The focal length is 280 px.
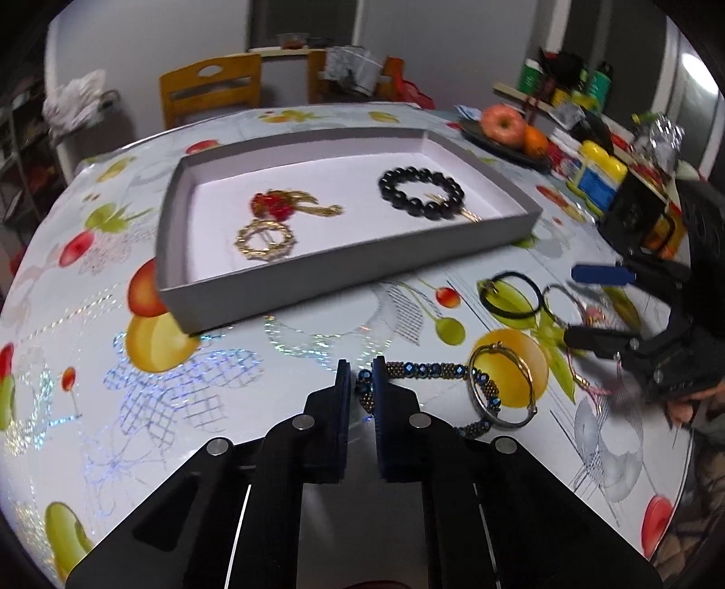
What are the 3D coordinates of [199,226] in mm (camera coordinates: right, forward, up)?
(-132, 191, 59)

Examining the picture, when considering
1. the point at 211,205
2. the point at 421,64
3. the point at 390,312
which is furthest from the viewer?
the point at 421,64

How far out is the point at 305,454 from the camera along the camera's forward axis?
0.203 feet

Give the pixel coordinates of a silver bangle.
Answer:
[503,385]

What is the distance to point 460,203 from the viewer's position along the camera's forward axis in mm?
233

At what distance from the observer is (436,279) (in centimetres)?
18.4

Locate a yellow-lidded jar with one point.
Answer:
(598, 177)

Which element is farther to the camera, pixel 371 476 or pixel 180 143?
pixel 180 143

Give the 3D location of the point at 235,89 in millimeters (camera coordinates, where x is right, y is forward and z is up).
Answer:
(-488, 761, 804)

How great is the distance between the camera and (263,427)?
0.111 metres

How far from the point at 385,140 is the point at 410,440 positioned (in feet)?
1.070

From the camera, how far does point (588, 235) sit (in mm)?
285

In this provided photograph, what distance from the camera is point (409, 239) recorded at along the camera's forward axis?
0.504 ft

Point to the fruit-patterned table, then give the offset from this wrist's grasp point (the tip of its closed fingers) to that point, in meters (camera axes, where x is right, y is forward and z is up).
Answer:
(272, 345), offset (-0.047, 0.008, 0.011)

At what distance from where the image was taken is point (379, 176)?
26.9 centimetres

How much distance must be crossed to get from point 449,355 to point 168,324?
164 mm

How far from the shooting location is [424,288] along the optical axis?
177 mm

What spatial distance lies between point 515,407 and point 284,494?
0.130 meters

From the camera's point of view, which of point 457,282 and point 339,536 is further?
point 457,282

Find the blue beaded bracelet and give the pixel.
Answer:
(431, 370)

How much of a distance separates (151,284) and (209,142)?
0.296 meters
